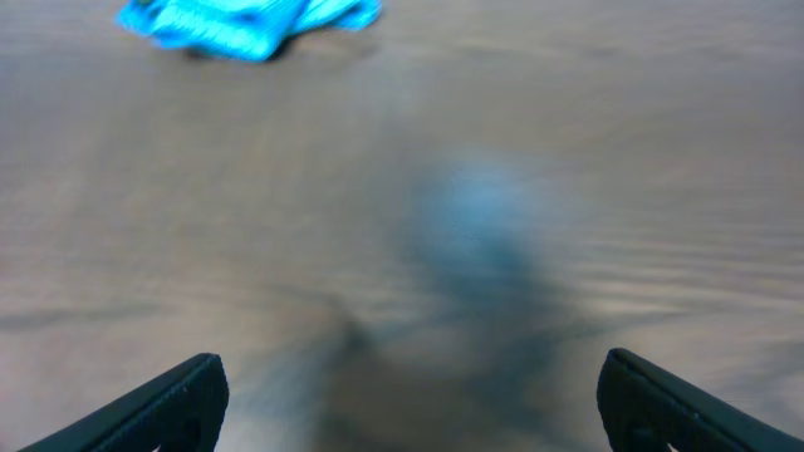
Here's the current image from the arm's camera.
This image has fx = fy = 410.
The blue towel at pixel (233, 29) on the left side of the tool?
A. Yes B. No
A. Yes
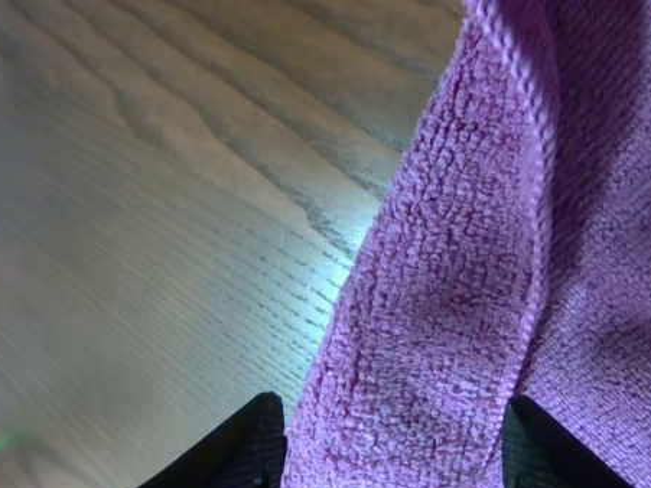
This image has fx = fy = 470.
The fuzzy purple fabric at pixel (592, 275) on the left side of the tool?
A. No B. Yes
A. No
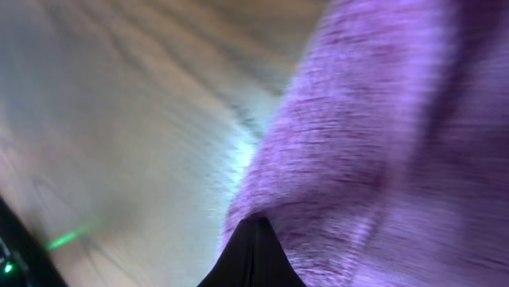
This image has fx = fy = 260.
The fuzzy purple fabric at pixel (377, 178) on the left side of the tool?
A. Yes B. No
B. No
